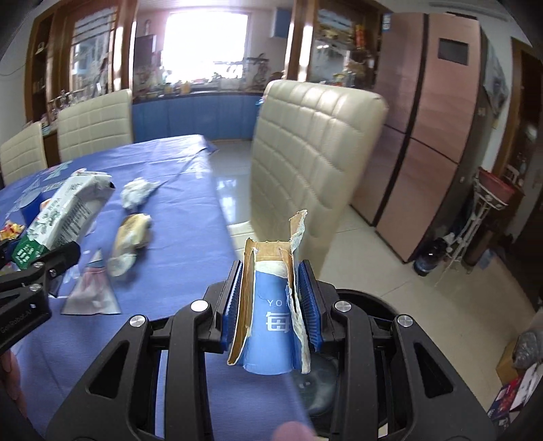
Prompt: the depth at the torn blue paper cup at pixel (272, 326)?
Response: 9.5 centimeters

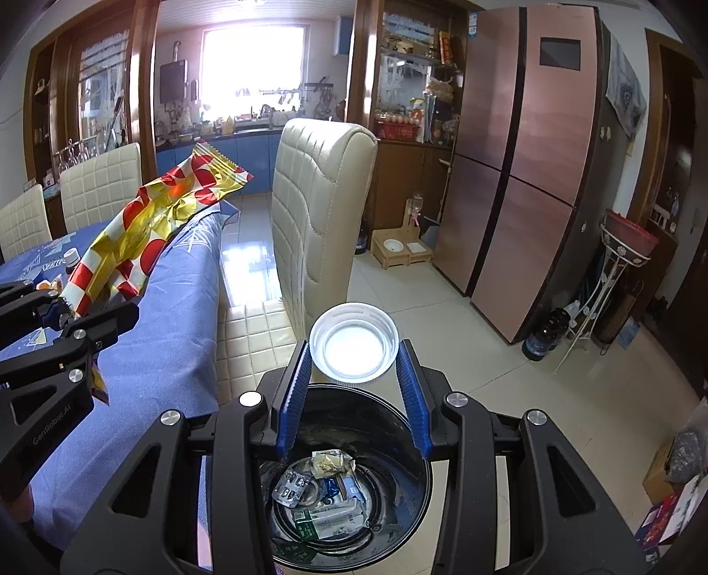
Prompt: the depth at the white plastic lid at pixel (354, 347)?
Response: 12.6 centimeters

